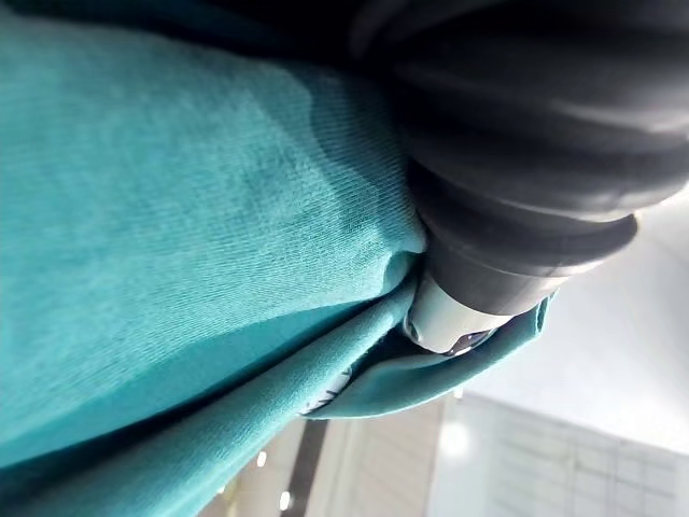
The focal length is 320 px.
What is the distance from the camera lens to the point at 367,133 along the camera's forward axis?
0.066 metres

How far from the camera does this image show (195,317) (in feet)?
0.204

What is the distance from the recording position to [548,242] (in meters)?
0.062

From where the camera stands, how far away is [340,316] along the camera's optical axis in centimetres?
8.0

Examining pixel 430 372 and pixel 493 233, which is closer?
pixel 493 233

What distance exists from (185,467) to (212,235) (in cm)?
4.4

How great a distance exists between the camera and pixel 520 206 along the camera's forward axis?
2.37 inches

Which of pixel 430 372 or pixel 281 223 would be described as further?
pixel 430 372

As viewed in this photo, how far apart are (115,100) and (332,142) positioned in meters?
0.034

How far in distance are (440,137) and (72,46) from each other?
0.189 ft

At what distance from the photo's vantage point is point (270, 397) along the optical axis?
7.2cm

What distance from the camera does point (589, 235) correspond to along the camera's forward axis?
0.205 feet

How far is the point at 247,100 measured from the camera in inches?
2.12

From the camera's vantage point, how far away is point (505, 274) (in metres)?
0.069

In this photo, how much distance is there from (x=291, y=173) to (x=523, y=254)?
0.047 meters

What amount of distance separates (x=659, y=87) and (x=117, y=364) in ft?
0.310

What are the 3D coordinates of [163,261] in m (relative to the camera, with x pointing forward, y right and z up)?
(0.055, -0.032, 0.001)

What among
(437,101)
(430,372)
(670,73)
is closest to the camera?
(670,73)

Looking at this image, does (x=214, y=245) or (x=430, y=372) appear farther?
(x=430, y=372)

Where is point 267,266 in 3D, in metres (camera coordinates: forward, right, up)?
(0.064, -0.017, 0.000)

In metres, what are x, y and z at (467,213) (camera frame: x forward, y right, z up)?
(0.068, 0.024, 0.011)

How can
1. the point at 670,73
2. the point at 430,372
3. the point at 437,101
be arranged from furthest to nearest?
the point at 430,372 > the point at 437,101 > the point at 670,73

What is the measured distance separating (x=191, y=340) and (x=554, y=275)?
0.240ft
